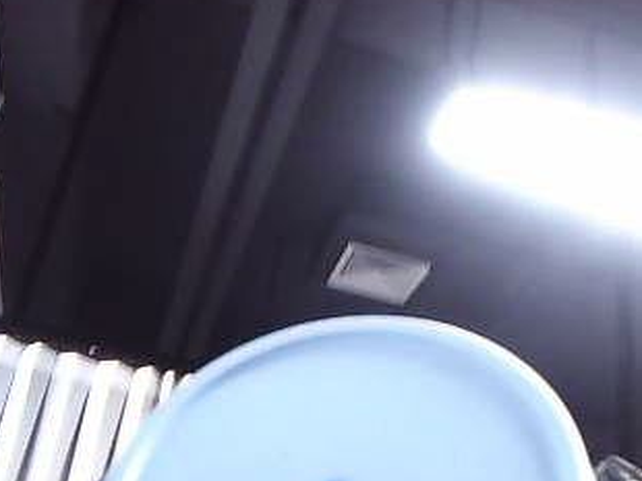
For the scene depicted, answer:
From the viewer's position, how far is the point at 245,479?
0.104 meters

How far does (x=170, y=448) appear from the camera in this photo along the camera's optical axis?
110mm

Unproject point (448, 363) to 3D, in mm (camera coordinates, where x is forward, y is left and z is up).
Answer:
(111, -15, -15)

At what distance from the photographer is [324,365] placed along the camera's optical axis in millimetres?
115

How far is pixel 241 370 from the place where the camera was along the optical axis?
11.7cm

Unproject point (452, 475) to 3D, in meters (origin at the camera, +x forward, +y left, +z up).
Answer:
(0.099, -0.014, -0.025)

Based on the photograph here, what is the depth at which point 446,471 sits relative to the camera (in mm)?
100

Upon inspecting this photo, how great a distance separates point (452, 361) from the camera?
111mm

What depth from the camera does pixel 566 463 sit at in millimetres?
97

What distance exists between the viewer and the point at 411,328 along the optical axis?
4.62 inches

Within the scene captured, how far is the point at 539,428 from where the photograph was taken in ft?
0.333
